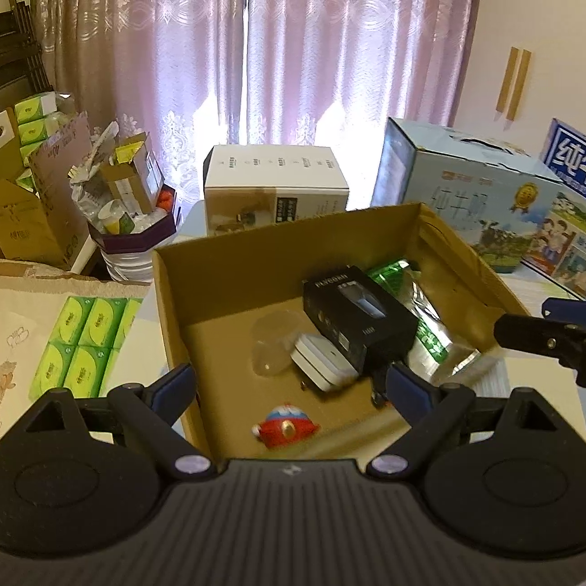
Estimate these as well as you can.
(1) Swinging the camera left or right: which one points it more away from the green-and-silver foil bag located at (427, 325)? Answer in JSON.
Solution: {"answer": "left"}
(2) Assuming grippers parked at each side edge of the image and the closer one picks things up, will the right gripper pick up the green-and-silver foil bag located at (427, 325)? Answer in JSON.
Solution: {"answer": "yes"}
